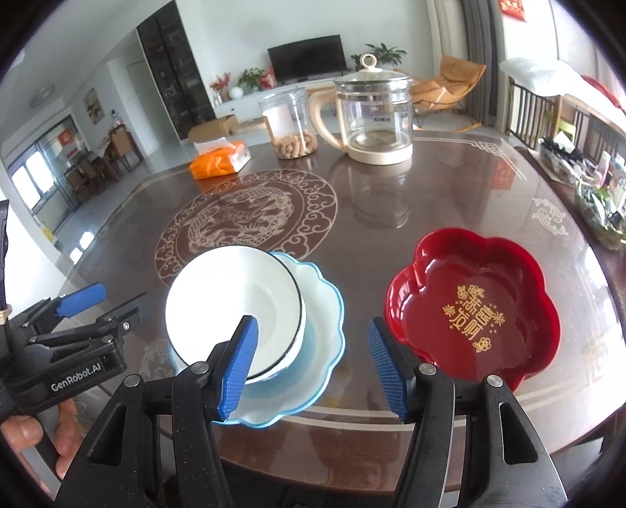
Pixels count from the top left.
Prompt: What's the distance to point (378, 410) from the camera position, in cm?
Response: 17.8 cm

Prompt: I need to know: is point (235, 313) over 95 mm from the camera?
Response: yes

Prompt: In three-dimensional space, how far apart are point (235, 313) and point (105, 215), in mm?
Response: 3407 mm

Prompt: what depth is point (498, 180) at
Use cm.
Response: 34.5 cm

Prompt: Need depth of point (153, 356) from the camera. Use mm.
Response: 256 mm

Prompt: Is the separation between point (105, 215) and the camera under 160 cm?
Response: no

